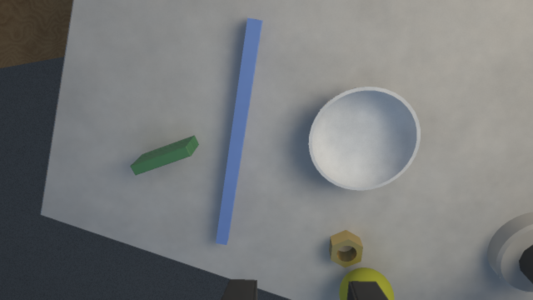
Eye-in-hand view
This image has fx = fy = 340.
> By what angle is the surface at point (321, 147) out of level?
About 45 degrees.
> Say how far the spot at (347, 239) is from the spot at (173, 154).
About 20cm.
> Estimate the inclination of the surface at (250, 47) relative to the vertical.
About 90 degrees.
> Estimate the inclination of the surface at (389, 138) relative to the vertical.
About 66 degrees.
